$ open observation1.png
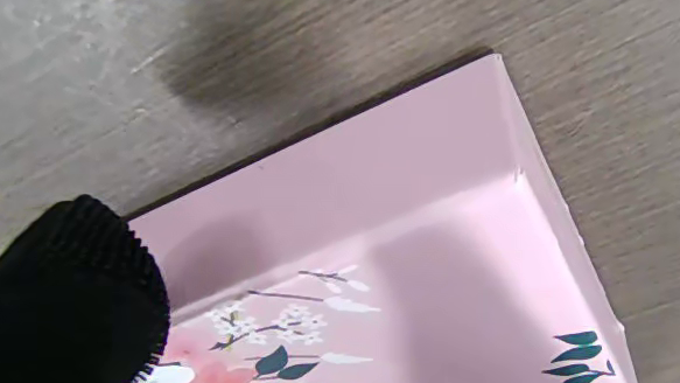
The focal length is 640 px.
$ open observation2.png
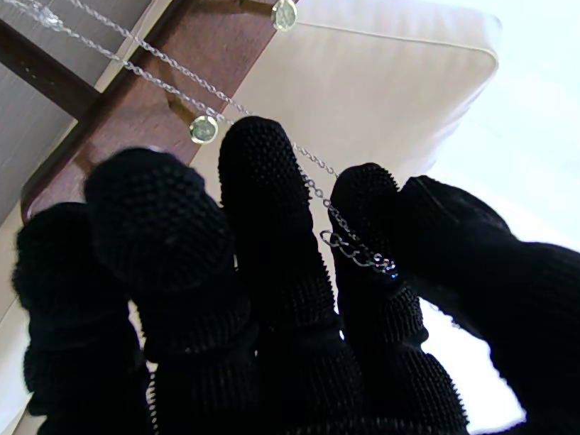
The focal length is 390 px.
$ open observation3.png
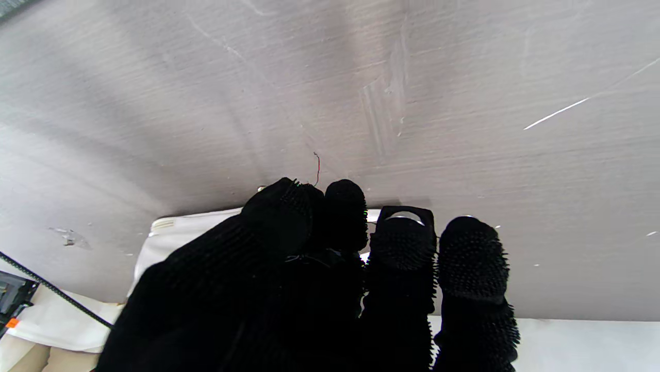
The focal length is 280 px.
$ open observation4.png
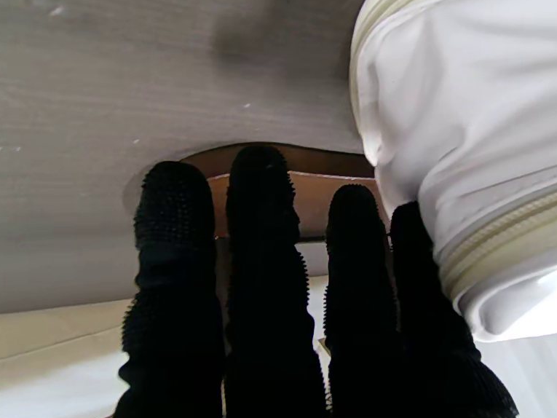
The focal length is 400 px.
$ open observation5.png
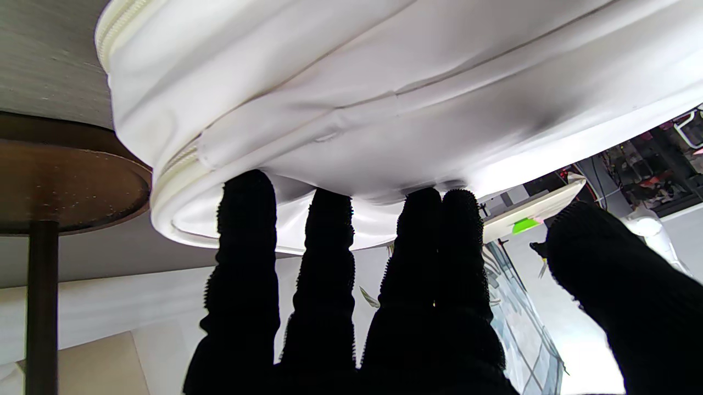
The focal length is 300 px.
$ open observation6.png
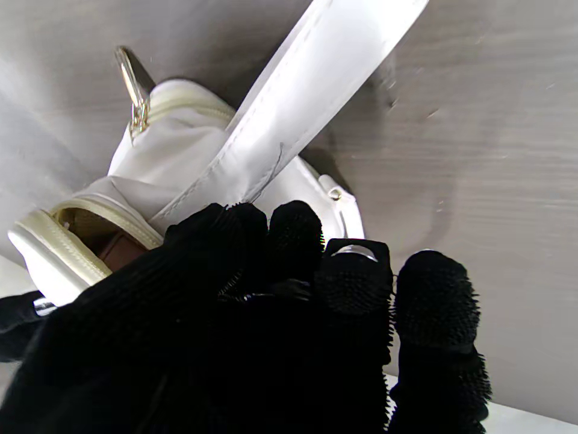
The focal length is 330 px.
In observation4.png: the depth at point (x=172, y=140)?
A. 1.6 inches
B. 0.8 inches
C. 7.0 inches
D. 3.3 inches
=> C
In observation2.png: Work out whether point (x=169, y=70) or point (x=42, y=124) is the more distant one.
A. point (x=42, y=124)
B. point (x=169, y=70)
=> A
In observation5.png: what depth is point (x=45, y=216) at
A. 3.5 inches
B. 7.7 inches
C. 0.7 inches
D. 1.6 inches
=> B
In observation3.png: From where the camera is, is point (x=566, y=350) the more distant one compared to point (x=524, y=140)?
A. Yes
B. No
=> A
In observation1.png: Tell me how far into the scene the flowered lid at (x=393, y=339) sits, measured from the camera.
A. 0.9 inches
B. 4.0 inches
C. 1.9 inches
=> B
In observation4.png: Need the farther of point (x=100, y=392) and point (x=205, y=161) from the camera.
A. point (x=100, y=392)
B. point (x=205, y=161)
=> A
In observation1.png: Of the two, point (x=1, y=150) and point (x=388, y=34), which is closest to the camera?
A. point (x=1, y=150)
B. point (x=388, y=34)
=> B
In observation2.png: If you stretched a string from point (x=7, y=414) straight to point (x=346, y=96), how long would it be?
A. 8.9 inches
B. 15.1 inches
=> B
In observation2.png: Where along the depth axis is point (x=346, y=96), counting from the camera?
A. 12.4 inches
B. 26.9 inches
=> A
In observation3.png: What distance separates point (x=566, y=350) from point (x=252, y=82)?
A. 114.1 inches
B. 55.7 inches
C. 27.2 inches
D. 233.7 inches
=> C
